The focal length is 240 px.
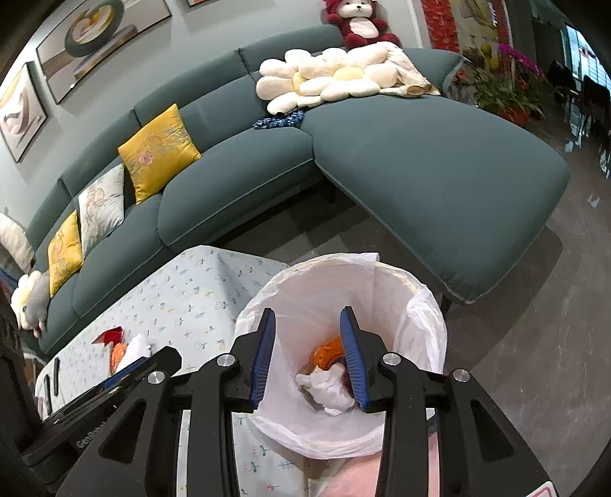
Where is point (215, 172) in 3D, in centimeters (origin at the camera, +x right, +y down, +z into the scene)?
(-36.1, -33.4, 84.7)

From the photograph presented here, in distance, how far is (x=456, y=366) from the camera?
21.32 inches

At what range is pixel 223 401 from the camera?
0.063 m

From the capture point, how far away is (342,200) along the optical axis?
1135 millimetres

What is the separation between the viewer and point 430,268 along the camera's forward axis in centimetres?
44.5

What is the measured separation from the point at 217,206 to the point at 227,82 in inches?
34.74

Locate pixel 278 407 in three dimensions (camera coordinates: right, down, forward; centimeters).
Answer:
(-3.7, 19.4, 26.2)

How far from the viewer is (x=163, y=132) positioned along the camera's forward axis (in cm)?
92.2

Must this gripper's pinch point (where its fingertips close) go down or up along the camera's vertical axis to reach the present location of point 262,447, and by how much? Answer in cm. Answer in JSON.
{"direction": "down", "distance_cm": 18.7}

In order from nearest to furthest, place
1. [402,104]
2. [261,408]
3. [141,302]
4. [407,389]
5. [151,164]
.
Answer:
[407,389]
[261,408]
[141,302]
[402,104]
[151,164]

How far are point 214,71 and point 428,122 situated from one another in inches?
47.12

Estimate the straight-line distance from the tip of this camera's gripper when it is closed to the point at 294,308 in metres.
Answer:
0.236

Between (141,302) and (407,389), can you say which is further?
(141,302)

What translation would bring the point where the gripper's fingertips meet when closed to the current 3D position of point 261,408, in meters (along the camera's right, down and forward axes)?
(-0.052, 0.134, 0.097)

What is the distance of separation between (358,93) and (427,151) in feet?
2.003

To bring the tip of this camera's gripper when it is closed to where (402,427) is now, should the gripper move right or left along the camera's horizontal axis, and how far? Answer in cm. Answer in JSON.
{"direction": "right", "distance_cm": 2.6}

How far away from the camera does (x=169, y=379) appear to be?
0.068 metres

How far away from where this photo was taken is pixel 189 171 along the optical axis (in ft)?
3.090

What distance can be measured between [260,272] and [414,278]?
353mm

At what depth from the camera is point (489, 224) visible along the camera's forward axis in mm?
377

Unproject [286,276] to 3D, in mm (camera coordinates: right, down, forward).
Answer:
(-28, 26, 330)

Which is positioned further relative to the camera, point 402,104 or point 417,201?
point 402,104

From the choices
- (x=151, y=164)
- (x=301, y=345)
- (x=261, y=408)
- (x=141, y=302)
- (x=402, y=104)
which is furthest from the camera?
(x=151, y=164)

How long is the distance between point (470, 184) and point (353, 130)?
433mm

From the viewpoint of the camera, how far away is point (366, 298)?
0.370 meters

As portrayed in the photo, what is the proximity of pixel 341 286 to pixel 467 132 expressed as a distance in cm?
65.1

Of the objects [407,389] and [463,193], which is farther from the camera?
[463,193]
